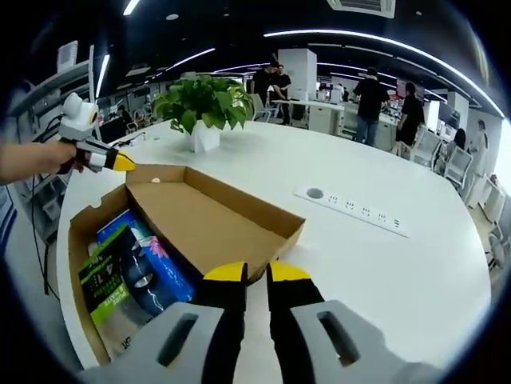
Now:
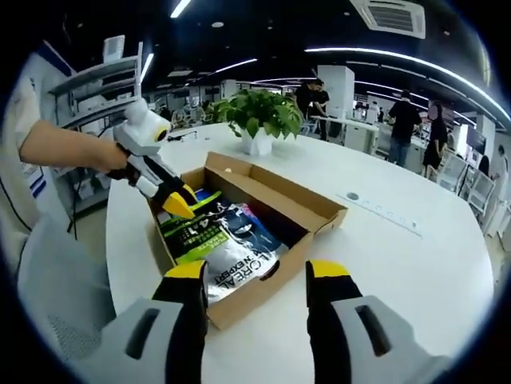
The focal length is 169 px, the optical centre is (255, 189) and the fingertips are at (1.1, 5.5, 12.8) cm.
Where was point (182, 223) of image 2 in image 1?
[93, 267]
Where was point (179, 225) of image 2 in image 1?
[91, 269]
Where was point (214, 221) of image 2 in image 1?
[117, 266]
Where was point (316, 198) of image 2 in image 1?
[265, 208]
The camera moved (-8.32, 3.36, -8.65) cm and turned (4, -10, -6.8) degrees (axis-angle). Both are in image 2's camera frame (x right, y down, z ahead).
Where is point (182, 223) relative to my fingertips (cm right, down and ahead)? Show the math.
Same point in image 1: (93, 267)
Lens distortion: too large to triangulate
Depth by eye: about 23.4 cm
Right of the camera: about -11.1 cm
Down from the camera: about 5.2 cm
From the fingertips = (right, down, depth) - fingertips = (-11.1, 5.2, 23.4) - (1.1, 5.5, 12.8) = (-12.2, -0.3, 10.6) cm
Is that point where the fingertips would close? no
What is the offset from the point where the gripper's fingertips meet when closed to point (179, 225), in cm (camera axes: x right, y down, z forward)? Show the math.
Same point in image 1: (91, 269)
Lens distortion: too large to triangulate
Depth by eye: about 23.1 cm
Right of the camera: about -11.5 cm
Down from the camera: about 5.4 cm
From the fingertips = (right, down, depth) - fingertips = (-11.5, 5.4, 23.1) - (1.1, 5.5, 12.8) = (-12.6, -0.1, 10.3) cm
Is that point where the fingertips would close? no
